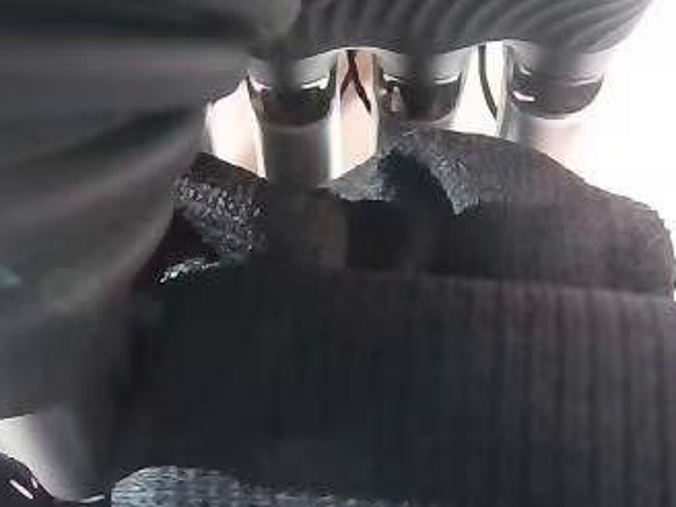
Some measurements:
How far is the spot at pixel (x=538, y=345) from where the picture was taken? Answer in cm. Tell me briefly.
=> It's about 4.7 cm away.
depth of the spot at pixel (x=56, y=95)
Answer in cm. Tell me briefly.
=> It's 3.8 cm away.
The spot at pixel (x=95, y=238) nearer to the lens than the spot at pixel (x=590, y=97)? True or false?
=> true
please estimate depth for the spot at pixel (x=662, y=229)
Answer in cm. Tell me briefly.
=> It's 6.0 cm away.
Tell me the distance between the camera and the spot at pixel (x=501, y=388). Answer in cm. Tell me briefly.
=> The camera is 4.6 cm from the spot at pixel (x=501, y=388).
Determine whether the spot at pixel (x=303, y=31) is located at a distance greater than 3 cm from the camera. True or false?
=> true
